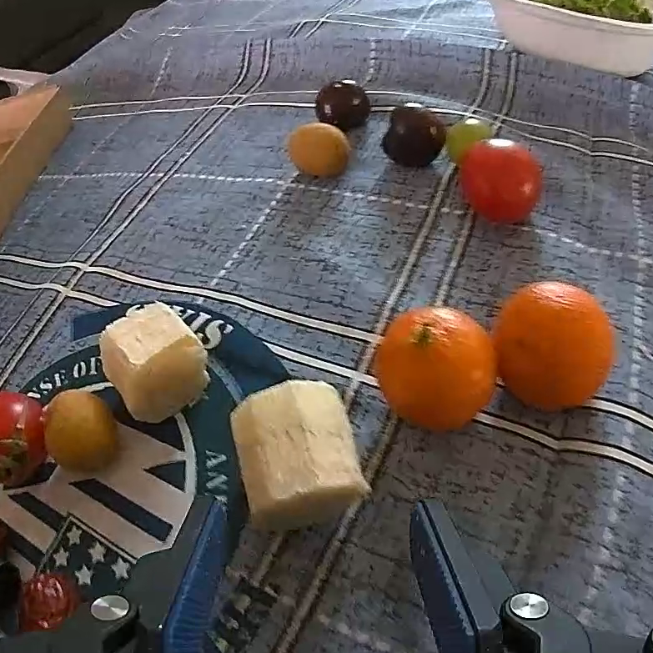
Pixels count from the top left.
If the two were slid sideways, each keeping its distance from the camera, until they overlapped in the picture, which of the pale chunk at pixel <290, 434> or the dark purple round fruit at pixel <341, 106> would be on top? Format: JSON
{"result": "the pale chunk"}

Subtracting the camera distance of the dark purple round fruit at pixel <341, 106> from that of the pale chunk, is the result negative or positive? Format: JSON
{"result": "negative"}

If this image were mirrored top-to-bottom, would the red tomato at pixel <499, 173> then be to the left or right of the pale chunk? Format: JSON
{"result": "right"}

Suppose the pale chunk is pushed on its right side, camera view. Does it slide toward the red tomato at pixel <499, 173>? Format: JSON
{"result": "no"}

